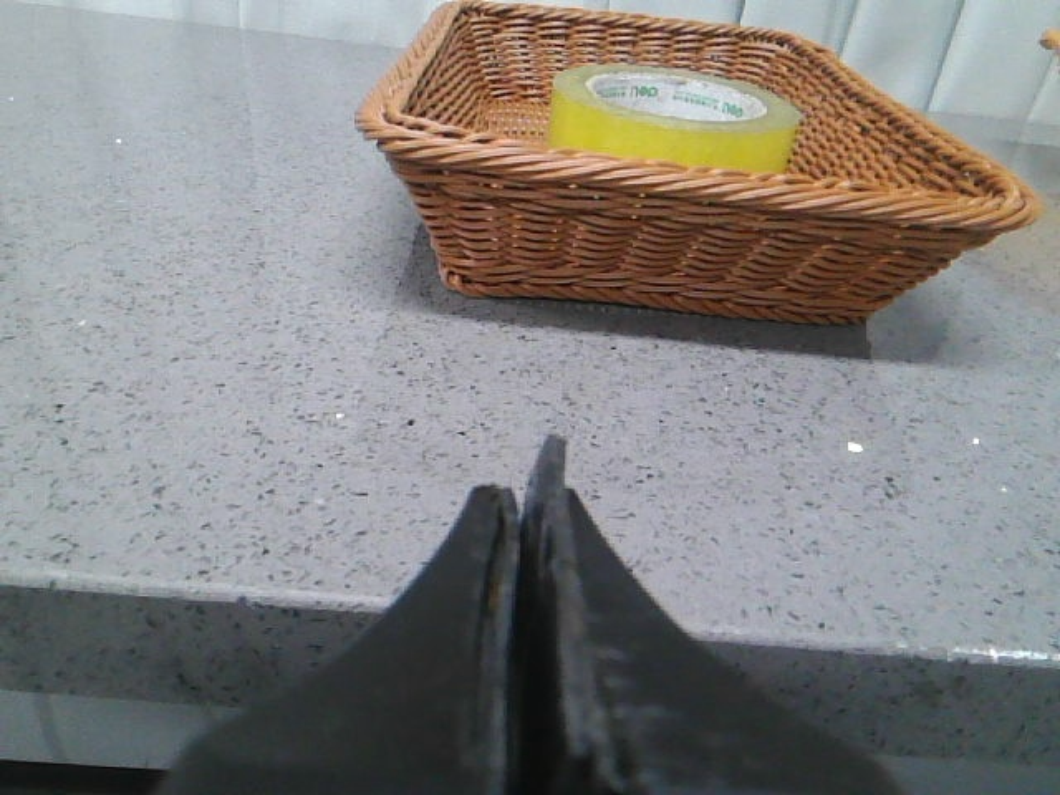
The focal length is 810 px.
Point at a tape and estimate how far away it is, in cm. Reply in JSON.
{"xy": [737, 123], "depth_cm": 33.6}
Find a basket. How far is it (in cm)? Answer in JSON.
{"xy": [881, 197], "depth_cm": 26.4}
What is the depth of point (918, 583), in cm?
20.8
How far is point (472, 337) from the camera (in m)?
0.291
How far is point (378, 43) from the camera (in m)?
0.726
